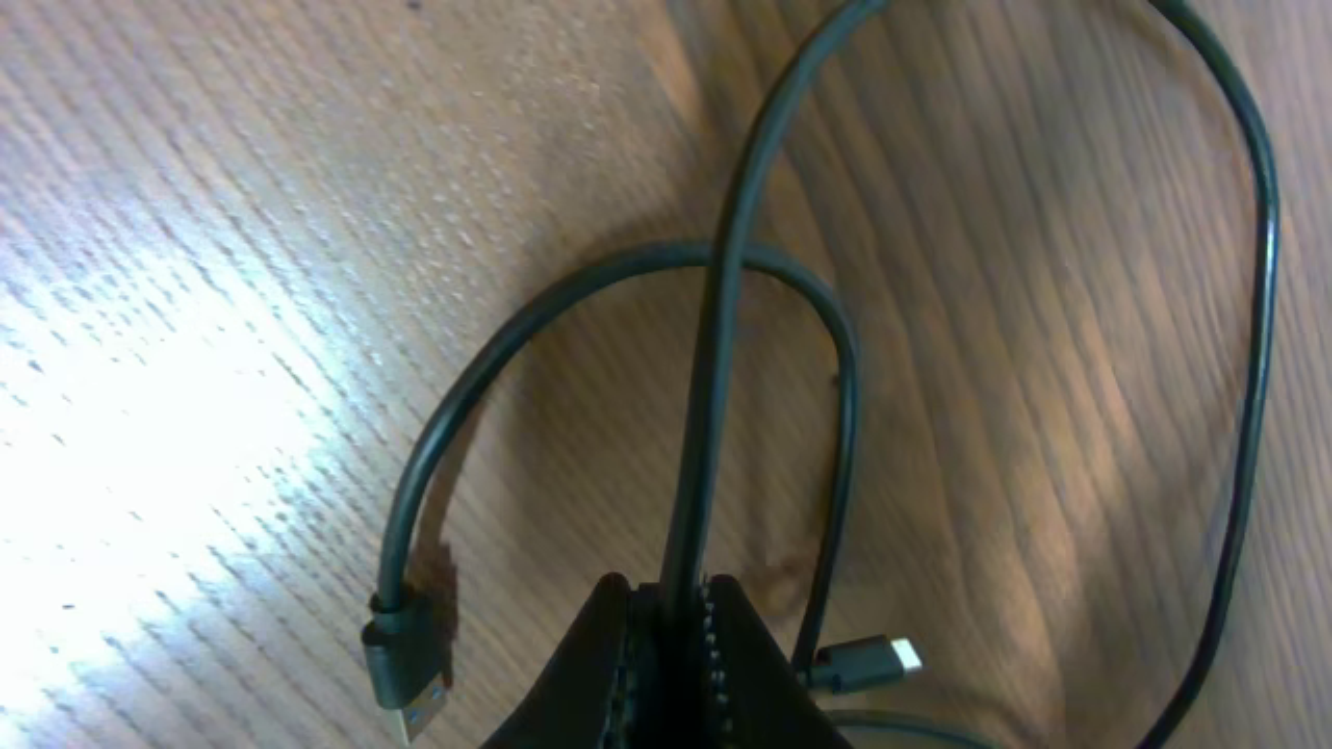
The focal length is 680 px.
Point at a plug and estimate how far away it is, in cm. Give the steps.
Pixel: (400, 635)
Opposite edges: (371, 675), (442, 658)
Size in pixels = √((442 - 371)² + (675 - 658)²) = 73 px
True size ≈ 1.4 cm
Distance = focal length × true size / size in pixels = 680 × 1.4 / 73 = 13.0 cm
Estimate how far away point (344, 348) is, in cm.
12.8
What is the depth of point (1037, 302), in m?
0.172
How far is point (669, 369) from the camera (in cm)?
14.7
